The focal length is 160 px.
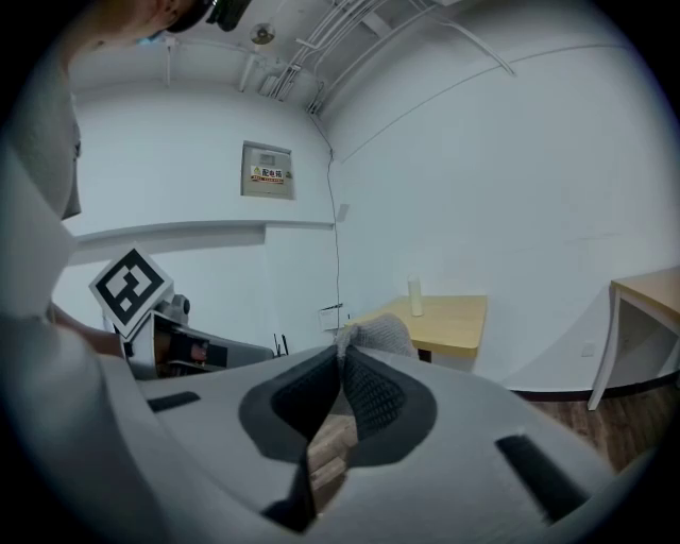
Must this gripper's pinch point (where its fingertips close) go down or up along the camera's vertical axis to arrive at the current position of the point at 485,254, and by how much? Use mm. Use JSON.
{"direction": "up", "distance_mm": 129}

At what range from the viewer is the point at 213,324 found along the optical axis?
0.91 metres

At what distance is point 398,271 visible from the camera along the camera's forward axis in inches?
46.28

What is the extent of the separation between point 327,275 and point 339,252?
0.896 feet

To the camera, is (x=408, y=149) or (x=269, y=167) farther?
(x=269, y=167)

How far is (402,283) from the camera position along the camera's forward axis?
116.2 cm

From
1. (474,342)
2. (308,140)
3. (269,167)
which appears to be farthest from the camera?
(308,140)

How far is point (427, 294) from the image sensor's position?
101.9cm

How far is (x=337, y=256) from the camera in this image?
1.56 m

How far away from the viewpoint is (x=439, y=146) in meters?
0.80

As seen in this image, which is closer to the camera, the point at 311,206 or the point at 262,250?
the point at 262,250

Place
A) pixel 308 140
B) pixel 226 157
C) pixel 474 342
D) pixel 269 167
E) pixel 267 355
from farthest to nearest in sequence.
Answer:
1. pixel 308 140
2. pixel 269 167
3. pixel 226 157
4. pixel 474 342
5. pixel 267 355

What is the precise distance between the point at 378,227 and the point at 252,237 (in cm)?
101.5

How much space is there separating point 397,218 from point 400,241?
175 mm

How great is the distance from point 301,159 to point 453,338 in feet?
5.71

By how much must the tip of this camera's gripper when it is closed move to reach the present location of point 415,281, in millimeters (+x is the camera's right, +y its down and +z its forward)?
(353, 8, 600)

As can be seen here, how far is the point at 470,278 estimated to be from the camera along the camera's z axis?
31.53 inches

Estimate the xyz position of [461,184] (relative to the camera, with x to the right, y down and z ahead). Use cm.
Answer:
(71.4, -49.8, 76.0)

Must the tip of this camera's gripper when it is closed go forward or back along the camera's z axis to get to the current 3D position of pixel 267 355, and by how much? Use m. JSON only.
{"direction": "forward", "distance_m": 0.052}

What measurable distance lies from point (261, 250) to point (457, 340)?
52.17 inches

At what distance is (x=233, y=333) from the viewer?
993 mm

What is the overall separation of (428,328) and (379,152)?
133.0 centimetres

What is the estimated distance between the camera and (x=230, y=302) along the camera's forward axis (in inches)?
39.92

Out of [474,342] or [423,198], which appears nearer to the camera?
[474,342]

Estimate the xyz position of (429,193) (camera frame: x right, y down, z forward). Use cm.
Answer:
(57.7, -48.5, 92.0)

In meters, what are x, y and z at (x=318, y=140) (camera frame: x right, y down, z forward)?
(-0.259, -1.410, 1.497)

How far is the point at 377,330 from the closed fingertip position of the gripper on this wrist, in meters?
0.04
